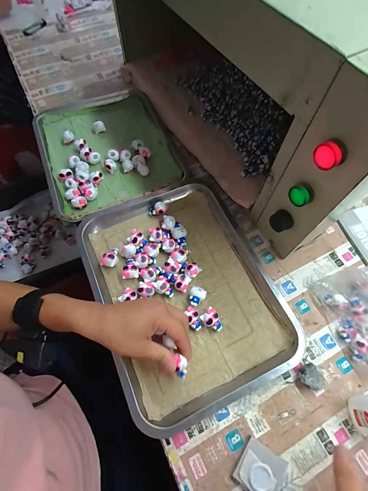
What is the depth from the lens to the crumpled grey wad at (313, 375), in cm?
35.1
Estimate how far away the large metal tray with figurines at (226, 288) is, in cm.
40.4
